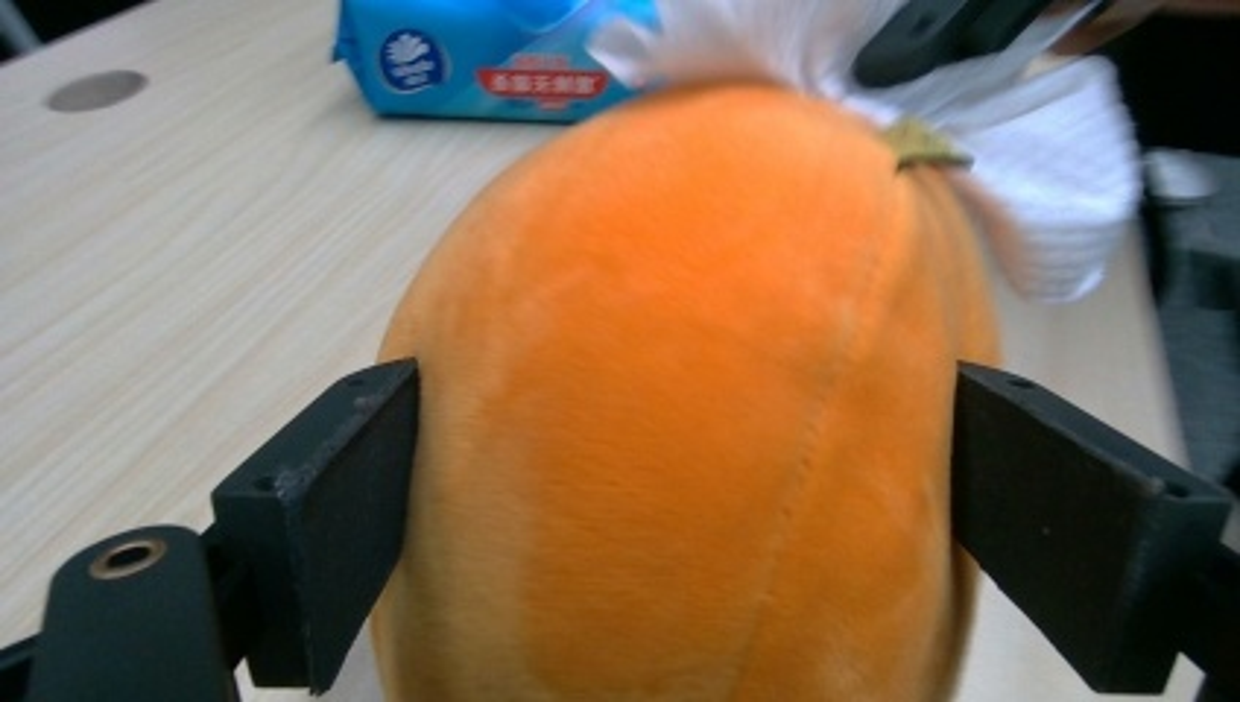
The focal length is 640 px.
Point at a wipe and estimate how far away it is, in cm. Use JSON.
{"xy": [1039, 124], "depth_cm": 11.9}
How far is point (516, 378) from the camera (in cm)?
8.1
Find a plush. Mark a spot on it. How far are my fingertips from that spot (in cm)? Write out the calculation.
Where the fingertips would meet: pixel (674, 393), depth: about 11.4 cm
Plush: pixel (691, 317), depth: about 7.8 cm
Forward = object depth - fingertip depth = 7.8 - 11.4 = -3.6 cm
Right of the fingertips: about -0.1 cm
Down from the fingertips: about -1.2 cm
Straight-line distance = sqrt(forward^2 + right^2 + down^2) = sqrt((-3.6)^2 + (-0.1)^2 + (-1.2)^2) = 3.8 cm
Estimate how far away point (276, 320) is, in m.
0.230
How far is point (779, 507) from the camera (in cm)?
7.3
